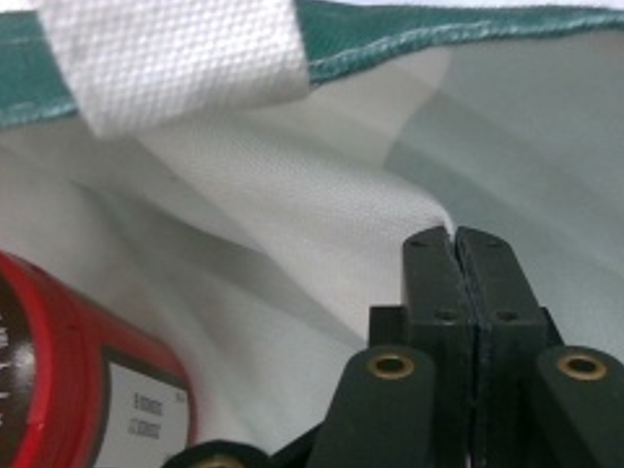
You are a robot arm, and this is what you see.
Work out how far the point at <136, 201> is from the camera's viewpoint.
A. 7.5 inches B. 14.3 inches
A.
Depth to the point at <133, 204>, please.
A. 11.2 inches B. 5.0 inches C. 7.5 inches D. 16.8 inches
C.
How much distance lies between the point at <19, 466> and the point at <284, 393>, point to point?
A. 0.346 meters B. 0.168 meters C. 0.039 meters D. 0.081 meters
D.
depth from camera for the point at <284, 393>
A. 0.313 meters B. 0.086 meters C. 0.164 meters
C.
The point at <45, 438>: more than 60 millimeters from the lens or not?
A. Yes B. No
A.
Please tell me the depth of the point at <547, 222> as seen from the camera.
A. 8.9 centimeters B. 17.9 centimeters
B.
